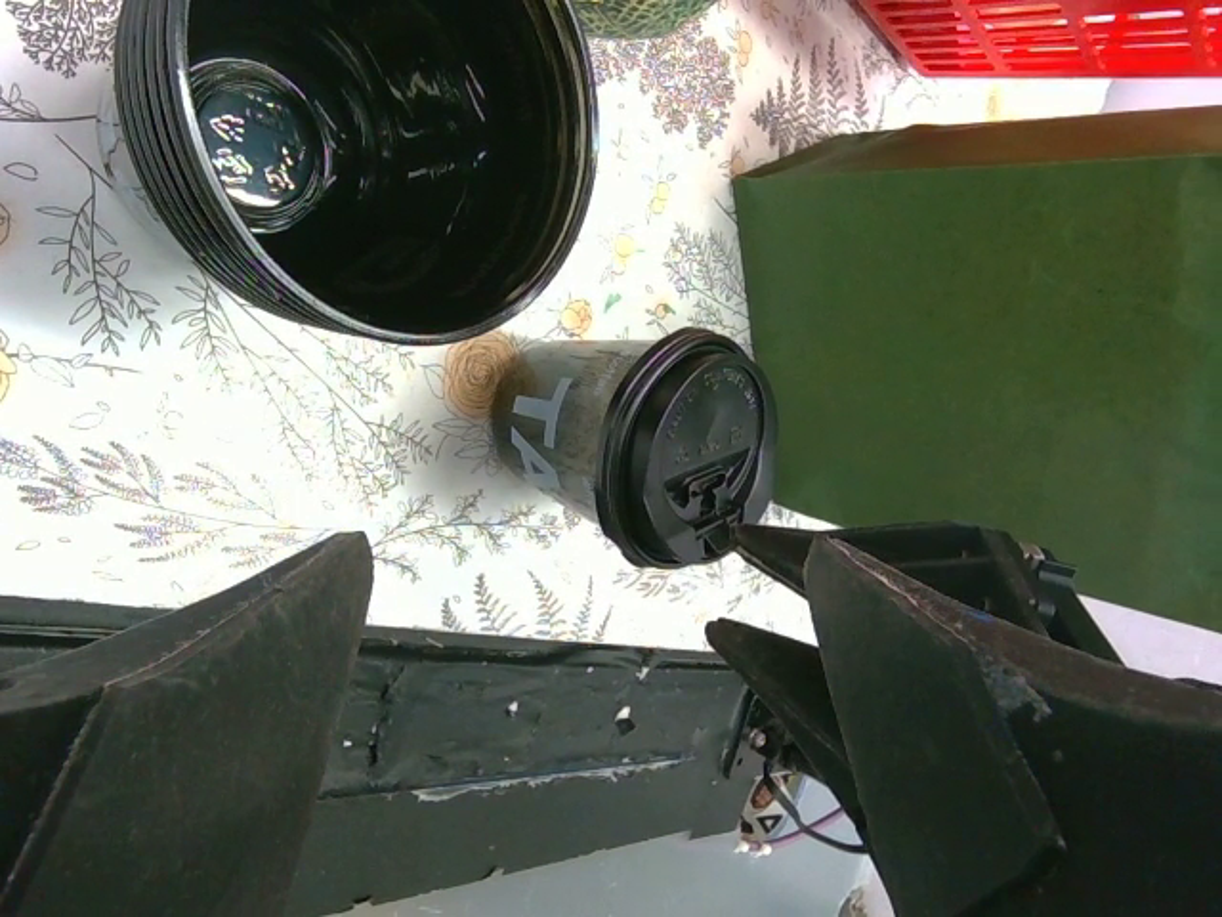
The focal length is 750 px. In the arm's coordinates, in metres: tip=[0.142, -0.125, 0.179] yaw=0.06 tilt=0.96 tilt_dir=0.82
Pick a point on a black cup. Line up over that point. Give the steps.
Black cup: pixel (652, 438)
Spot straight below the gripper: (257, 424)
Gap right in the picture: about 0.088 m
Gap up in the picture: about -0.002 m
Picture right, in the arm's axes = (cos(yaw), sin(yaw)) = (cos(0.06), sin(0.06)) = (0.998, 0.060)
Picture up, in the arm's axes = (-sin(yaw), cos(yaw)) = (-0.060, 0.998)
Move = gap right * picture right + gap up * picture up = 0.088 * (0.998, 0.060) + (-0.002) * (-0.060, 0.998) = (0.088, 0.003) m
Target = tip + move = (0.142, -0.125) + (0.088, 0.003) = (0.230, -0.122) m
Length of the move = sqrt(0.088^2 + 0.003^2) = 0.088 m
Already lined up (within 0.02 m)? 0.088 >= 0.02, so no
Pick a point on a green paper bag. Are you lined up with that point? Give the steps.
Green paper bag: pixel (986, 300)
Spot straight below the gripper: (257, 424)
Gap right in the picture: about 0.259 m
Gap up in the picture: about 0.038 m
Picture right, in the arm's axes = (cos(yaw), sin(yaw)) = (cos(0.06), sin(0.06)) = (0.998, 0.060)
Picture up, in the arm's axes = (-sin(yaw), cos(yaw)) = (-0.060, 0.998)
Move = gap right * picture right + gap up * picture up = 0.259 * (0.998, 0.060) + 0.038 * (-0.060, 0.998) = (0.256, 0.053) m
Target = tip + move = (0.142, -0.125) + (0.256, 0.053) = (0.398, -0.072) m
Length of the move = sqrt(0.256^2 + 0.053^2) = 0.261 m
Lined up (within 0.02 m)? 0.261 >= 0.02, so no
